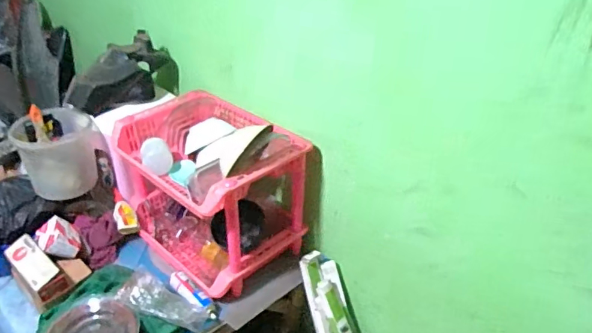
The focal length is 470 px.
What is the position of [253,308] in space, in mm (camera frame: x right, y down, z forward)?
(-112, 365, 1202)

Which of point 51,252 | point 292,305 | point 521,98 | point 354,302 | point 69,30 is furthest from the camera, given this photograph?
point 69,30

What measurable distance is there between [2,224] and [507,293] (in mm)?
1179

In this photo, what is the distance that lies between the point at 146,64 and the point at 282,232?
619 millimetres

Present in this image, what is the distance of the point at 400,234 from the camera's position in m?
1.106

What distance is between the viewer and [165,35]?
1.526 m

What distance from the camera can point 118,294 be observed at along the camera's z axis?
104.1 centimetres

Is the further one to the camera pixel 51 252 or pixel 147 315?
pixel 51 252

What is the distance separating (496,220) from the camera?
2.993ft

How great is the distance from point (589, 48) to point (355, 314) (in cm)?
85.0

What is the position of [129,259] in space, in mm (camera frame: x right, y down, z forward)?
(-482, 268, 1318)

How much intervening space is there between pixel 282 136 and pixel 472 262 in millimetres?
477

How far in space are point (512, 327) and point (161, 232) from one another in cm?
90.1

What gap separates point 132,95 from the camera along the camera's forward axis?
4.362 ft

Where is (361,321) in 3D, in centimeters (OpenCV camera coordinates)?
(17.7, 42.3, 130.1)

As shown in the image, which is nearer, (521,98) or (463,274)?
(521,98)

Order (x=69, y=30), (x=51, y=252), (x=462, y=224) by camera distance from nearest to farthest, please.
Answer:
(x=462, y=224) → (x=51, y=252) → (x=69, y=30)

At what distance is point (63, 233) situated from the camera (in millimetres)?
1187

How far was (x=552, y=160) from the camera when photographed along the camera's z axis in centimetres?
81.9

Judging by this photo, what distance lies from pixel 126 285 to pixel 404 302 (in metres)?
0.670

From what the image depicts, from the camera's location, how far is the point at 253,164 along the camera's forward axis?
104.5 centimetres

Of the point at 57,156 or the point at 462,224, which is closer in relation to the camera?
the point at 462,224

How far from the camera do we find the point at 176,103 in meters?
1.313
